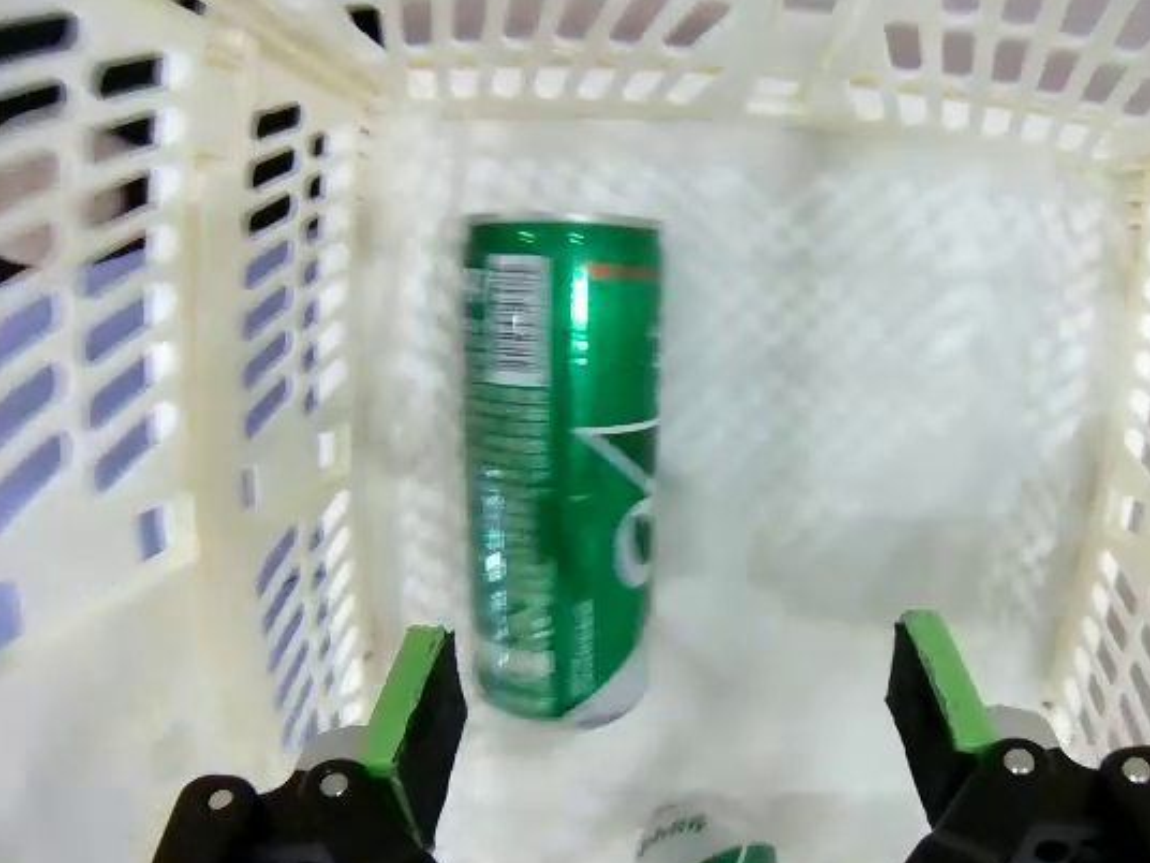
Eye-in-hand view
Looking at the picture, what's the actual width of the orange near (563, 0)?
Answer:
I don't see any orange in this image.
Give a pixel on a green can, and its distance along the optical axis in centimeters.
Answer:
(561, 462), 17.4 centimeters
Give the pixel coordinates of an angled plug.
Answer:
I don't see an angled plug.
